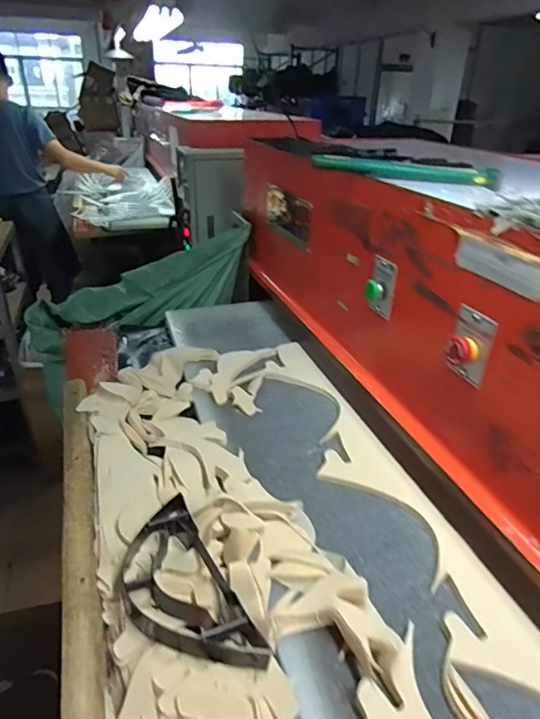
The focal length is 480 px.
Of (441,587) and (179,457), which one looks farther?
(179,457)

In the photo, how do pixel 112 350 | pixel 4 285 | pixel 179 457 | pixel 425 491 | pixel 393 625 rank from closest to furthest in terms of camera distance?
1. pixel 393 625
2. pixel 425 491
3. pixel 179 457
4. pixel 112 350
5. pixel 4 285

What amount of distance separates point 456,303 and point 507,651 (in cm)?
40.0

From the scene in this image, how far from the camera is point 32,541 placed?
181.6 cm

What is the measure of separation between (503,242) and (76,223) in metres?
2.113

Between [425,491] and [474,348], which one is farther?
[425,491]

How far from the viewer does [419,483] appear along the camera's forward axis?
2.388 feet

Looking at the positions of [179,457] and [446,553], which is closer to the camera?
[446,553]

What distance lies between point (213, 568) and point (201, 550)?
0.115ft

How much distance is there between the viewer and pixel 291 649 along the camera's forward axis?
0.528m

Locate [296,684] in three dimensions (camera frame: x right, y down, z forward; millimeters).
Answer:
(27, 339, 503)

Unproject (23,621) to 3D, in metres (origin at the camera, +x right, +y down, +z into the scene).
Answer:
(-0.725, 0.771, 1.418)

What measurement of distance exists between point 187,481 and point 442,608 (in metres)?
0.395

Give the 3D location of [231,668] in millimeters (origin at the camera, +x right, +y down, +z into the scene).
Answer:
(-41, 326, 508)

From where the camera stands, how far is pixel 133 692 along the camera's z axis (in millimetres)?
476

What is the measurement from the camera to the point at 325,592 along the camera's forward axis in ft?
1.839

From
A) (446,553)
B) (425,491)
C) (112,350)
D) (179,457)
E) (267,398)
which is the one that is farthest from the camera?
(112,350)

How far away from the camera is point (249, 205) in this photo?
1413mm

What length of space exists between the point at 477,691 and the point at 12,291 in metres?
2.302

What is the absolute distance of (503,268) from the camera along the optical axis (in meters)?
0.532

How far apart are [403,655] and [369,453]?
12.95 inches

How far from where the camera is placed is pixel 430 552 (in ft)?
2.096

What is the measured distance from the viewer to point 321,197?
0.961 meters
